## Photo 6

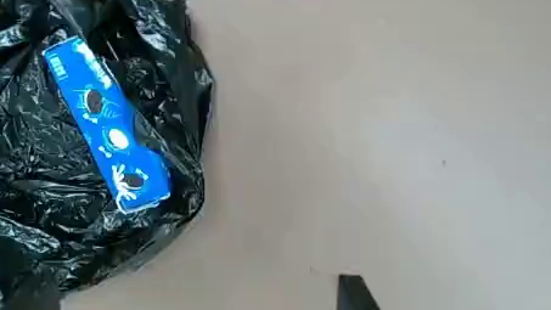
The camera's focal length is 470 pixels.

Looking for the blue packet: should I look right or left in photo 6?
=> left
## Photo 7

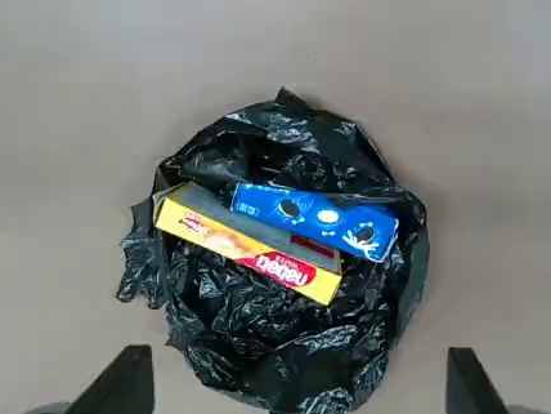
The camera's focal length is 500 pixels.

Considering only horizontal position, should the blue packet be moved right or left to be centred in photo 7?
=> left
